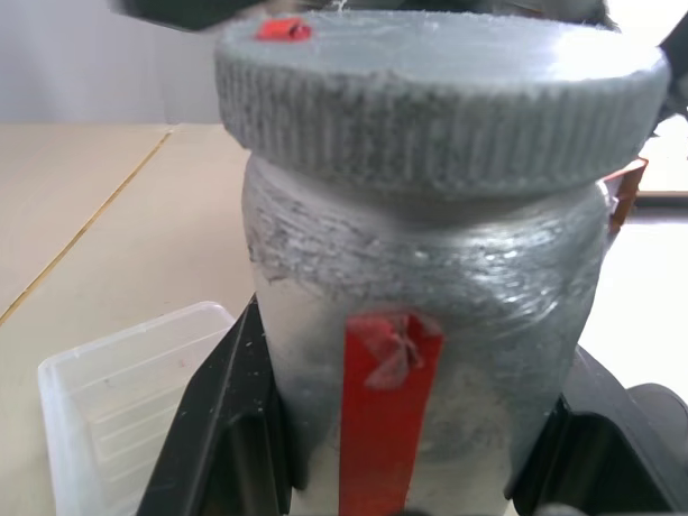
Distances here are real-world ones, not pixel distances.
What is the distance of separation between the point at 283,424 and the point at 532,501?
41 millimetres

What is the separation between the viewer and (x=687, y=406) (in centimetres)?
31.9

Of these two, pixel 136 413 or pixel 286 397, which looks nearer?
pixel 286 397

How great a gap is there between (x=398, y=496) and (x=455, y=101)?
53 mm

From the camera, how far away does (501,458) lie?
61 mm

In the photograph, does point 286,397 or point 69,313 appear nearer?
point 286,397

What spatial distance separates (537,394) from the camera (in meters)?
0.06

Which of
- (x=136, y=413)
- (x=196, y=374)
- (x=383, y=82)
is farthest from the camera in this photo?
(x=136, y=413)

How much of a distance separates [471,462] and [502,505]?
0.02 m

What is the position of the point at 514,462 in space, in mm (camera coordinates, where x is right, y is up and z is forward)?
(25, -30, 63)

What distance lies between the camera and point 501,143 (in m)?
0.04

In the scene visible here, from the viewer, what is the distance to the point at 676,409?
0.33 m

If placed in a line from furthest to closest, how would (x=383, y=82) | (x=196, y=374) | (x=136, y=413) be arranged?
(x=136, y=413) > (x=196, y=374) > (x=383, y=82)

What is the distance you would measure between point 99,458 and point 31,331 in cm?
13.4

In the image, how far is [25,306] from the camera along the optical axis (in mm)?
323

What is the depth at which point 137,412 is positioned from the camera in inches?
9.47

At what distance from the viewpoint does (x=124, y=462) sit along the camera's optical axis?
0.22 meters

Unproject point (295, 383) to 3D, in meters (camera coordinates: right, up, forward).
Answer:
(-0.006, -0.017, 0.059)

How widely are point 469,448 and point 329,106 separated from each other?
0.05 metres

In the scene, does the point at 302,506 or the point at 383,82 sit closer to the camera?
the point at 383,82

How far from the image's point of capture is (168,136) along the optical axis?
0.63m

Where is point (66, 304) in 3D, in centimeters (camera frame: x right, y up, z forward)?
(-20.7, -3.5, 32.6)

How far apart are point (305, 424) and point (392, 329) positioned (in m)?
0.02
